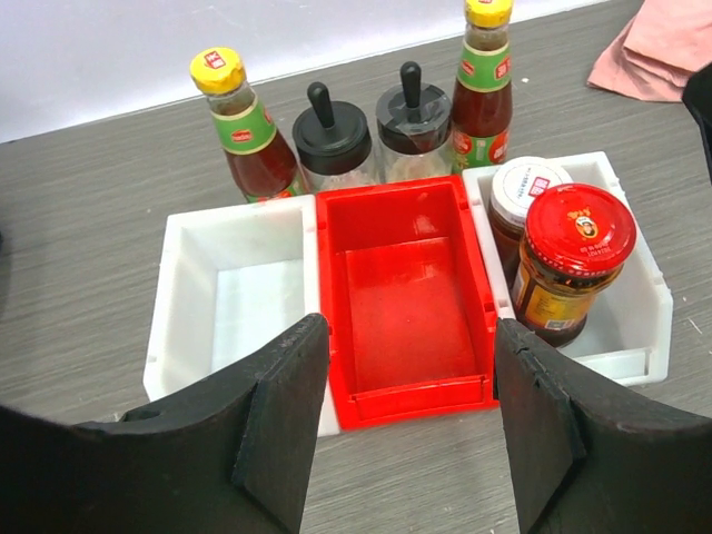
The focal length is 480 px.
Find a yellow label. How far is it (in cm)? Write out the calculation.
Location: (554, 312)
Edge pixels: (513, 290), (581, 318)
Size in pixels = √((581 - 513)² + (318 - 290)²) = 74 px
Actual size ≈ 5.1 cm
Distance from the camera = focal length × actual size / size in pixels = 480 × 5.1 / 74 = 33.1 cm
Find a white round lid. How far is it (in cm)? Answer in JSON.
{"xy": [527, 175], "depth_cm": 36.1}
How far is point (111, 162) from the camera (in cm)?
52.8
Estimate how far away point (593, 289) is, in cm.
29.9
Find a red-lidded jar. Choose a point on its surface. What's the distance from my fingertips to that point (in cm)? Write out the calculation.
Where the fingertips would meet: pixel (410, 327), depth ≈ 14.9 cm
Red-lidded jar: pixel (576, 244), depth ≈ 28.3 cm
Forward = object depth - fingertip depth = 28.3 - 14.9 = 13.4 cm
Right of the fingertips ≈ 9.6 cm
Down from the fingertips ≈ -3.3 cm
Straight-line distance = √(forward² + right² + down²) = √(13.4² + 9.6² + (-3.3)²) = 16.8 cm
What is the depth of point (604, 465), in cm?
6.3
